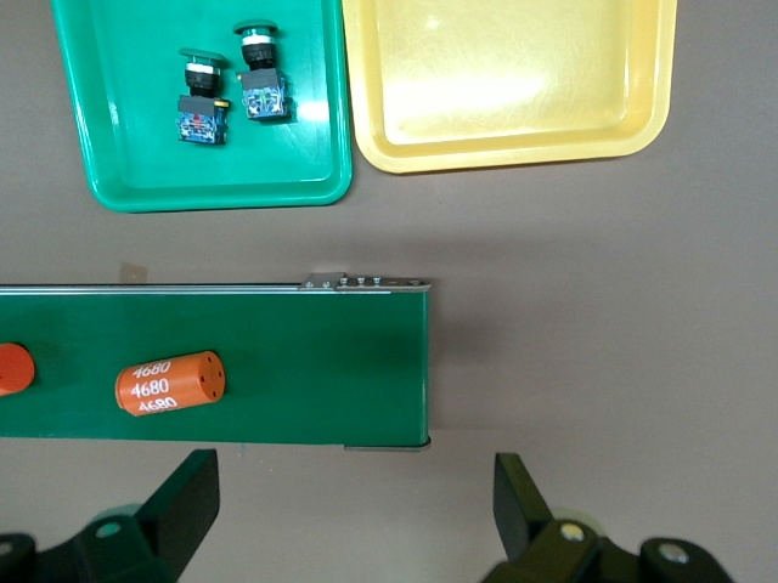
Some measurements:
**Question:** Tell me how much farther the gripper must advance to line up with the yellow tray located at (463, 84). Give it in m.
**Answer:** ~0.281 meters.

**Question:** What about the orange cylinder located at (182, 381), within 0.2 meters of the jaw tips?
**Answer:** Nope.

**Question:** Side offset from my fingertips to the yellow tray? Give it in m.
**Answer:** Right by 0.077 meters.

**Question:** Should the gripper go up or down in the onboard camera view so it's aimed squarely at the yellow tray?
**Answer:** Up.

